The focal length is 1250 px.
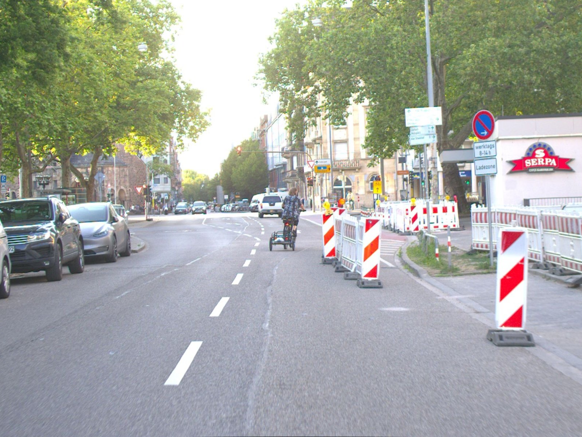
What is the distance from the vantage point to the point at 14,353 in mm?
12221

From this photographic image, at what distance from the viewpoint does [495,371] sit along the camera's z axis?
11.0 meters

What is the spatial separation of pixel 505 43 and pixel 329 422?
48.9m

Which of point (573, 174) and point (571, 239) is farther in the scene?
point (573, 174)

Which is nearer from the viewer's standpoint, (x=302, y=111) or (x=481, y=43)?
(x=481, y=43)

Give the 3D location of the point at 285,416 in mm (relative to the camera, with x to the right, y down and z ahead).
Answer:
(-37, 1355, 8590)

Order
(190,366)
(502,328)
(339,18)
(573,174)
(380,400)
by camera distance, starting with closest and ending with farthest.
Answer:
1. (380,400)
2. (190,366)
3. (502,328)
4. (573,174)
5. (339,18)

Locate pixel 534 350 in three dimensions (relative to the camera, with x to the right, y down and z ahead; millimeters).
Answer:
(2427, 1309, 12450)

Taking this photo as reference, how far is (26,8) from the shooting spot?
107 ft

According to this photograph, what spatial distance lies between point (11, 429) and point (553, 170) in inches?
1761

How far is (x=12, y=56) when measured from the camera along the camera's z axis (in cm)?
3360

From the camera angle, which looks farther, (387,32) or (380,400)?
(387,32)

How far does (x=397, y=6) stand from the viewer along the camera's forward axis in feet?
220

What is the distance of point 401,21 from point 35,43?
31.0 metres

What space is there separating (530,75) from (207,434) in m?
50.5

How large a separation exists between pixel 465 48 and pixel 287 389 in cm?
5664

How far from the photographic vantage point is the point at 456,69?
6897cm

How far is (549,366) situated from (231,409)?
12.0 feet

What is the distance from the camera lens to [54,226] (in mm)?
24637

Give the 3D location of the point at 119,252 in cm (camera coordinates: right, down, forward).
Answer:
(-439, 86, 3199)

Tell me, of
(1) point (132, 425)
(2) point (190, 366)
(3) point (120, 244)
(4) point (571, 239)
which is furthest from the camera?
(3) point (120, 244)

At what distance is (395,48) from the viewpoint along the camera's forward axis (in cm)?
5852

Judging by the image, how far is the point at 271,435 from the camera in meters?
7.94
